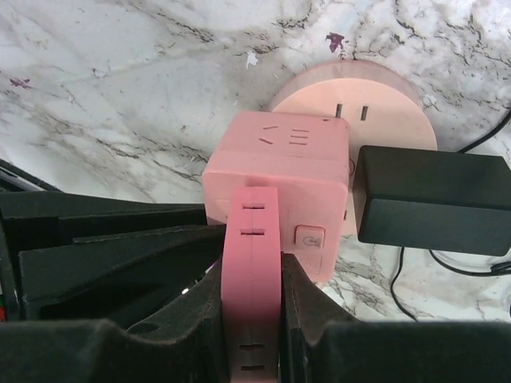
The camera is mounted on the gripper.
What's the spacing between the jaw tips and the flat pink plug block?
About 4.7cm

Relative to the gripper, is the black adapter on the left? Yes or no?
No

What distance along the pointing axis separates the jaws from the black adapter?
About 2.1cm

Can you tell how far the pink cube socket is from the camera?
About 13.7cm

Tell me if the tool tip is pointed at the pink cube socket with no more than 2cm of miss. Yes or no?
No

